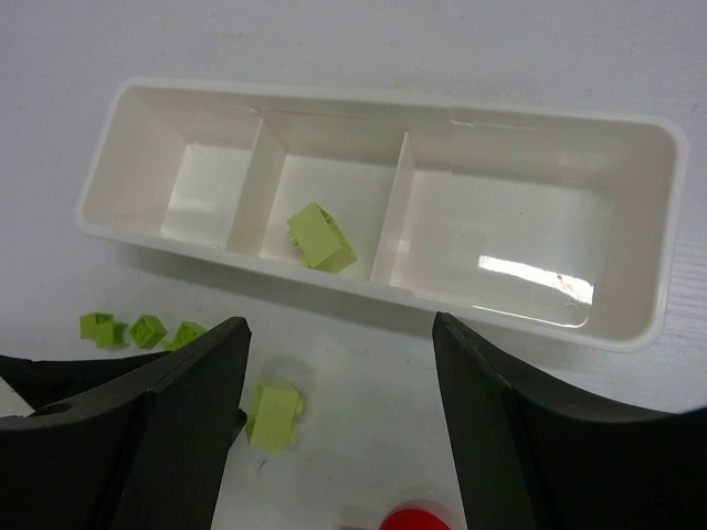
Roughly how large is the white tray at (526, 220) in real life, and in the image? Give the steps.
Actual size: about 29.2 cm
Edge pixels: (94, 156), (674, 240)
Apparent size = sqrt((674 - 94)^2 + (240 - 156)^2) = 586 px
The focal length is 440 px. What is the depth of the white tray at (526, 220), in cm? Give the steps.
Depth = focal length * actual size / apparent size = 440 * 29.2 / 586 = 21.9 cm
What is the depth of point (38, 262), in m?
0.33
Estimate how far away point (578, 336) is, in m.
0.17
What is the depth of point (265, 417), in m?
0.22
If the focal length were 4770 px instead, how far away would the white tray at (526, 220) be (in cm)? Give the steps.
Depth = focal length * actual size / apparent size = 4770 * 29.2 / 586 = 237.7 cm
